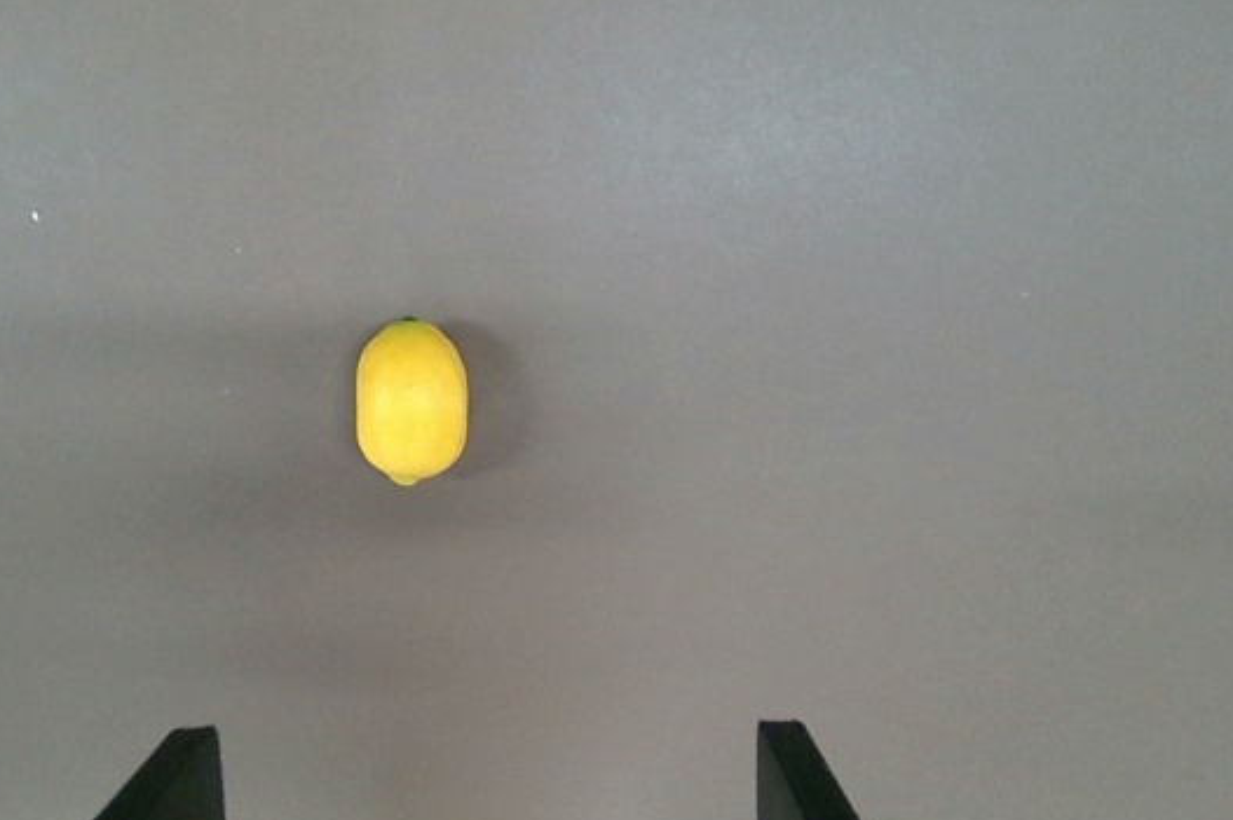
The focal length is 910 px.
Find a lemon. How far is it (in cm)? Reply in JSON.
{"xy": [411, 371], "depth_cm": 46.5}
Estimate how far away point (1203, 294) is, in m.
0.497
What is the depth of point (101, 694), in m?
0.576
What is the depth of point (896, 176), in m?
0.491
